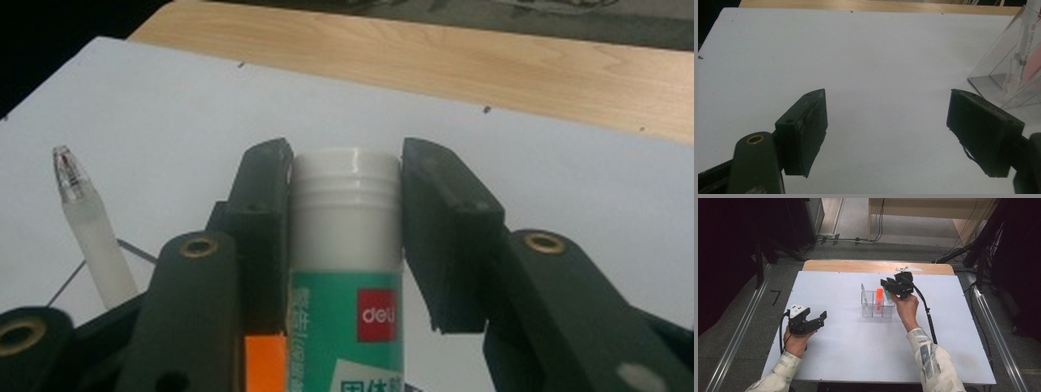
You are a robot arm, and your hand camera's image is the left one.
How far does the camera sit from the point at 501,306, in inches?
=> 2.9 inches
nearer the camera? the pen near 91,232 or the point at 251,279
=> the point at 251,279
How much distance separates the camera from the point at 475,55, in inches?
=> 13.6 inches
